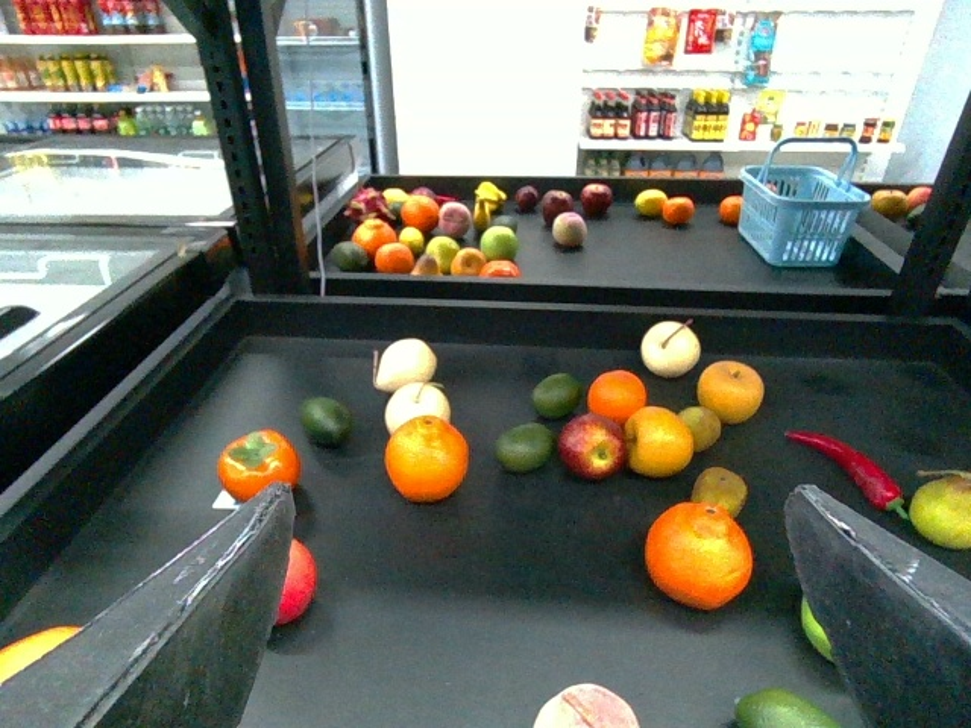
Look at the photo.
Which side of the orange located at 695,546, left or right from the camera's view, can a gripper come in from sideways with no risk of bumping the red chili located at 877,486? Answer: left
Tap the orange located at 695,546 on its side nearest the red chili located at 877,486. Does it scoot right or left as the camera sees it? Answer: left
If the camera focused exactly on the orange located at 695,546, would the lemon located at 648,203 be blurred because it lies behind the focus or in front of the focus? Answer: behind the focus
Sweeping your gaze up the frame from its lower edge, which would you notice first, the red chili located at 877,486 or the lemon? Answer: the red chili
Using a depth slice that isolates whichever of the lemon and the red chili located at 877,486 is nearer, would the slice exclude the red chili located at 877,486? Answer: no
